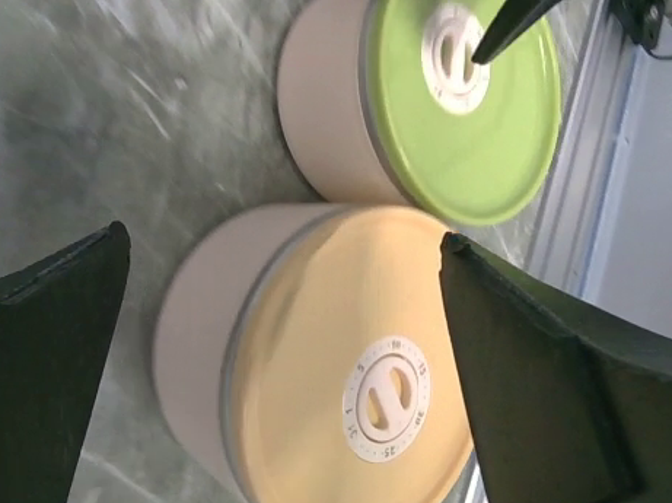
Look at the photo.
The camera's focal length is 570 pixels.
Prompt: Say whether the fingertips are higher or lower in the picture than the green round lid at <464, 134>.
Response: lower

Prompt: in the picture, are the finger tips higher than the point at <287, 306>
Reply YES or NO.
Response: YES

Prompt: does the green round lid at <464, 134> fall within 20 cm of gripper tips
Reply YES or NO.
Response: YES

